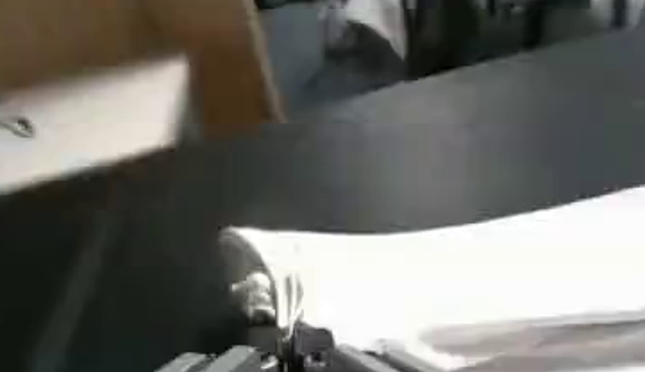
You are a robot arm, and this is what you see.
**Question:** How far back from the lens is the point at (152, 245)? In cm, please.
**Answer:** about 41.2 centimeters

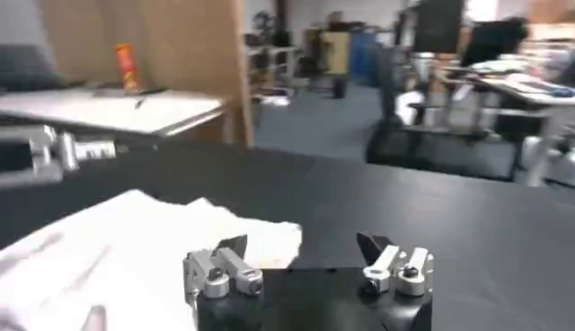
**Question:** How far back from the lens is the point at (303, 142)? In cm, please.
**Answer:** about 334.3 centimeters

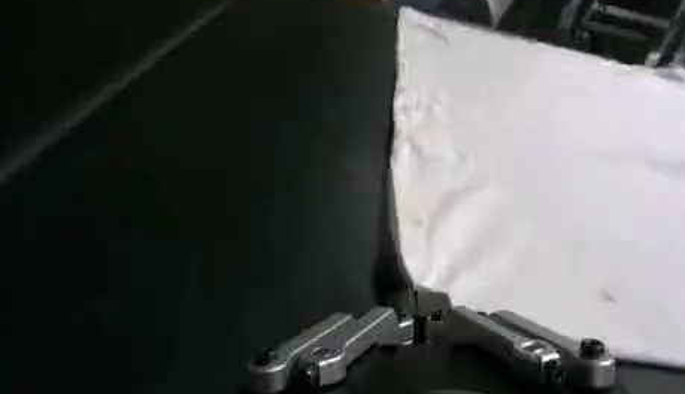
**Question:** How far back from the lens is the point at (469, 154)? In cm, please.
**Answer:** about 33.5 centimeters

